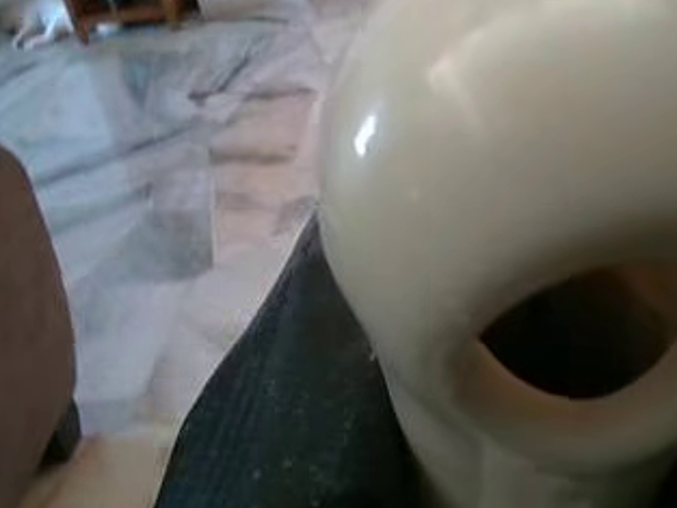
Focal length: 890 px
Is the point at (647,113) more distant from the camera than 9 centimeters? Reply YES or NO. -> NO
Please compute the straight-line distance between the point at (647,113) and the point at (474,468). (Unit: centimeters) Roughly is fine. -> 3
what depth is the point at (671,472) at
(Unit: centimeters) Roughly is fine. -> 6
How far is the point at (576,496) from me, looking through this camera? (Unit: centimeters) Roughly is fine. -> 6
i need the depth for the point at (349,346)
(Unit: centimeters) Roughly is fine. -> 7
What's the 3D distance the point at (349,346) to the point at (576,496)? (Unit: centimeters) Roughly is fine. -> 2
